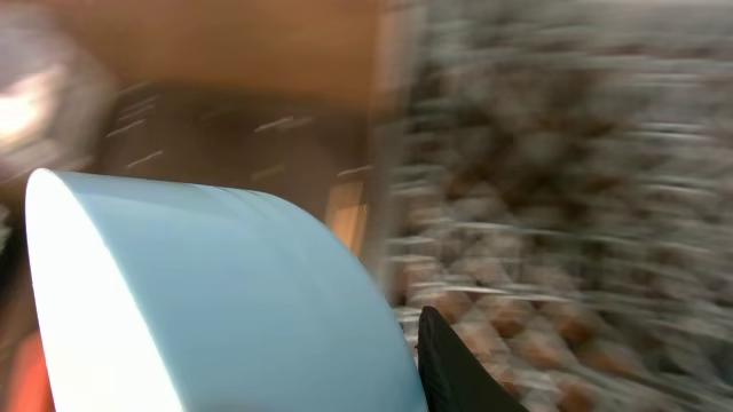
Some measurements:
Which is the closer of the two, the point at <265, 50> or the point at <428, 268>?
point at <428, 268>
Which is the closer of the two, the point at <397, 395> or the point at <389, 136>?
point at <397, 395>
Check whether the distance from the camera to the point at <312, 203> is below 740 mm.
yep
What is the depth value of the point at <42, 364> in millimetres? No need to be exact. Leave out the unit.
334
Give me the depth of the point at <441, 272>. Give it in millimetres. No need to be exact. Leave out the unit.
323
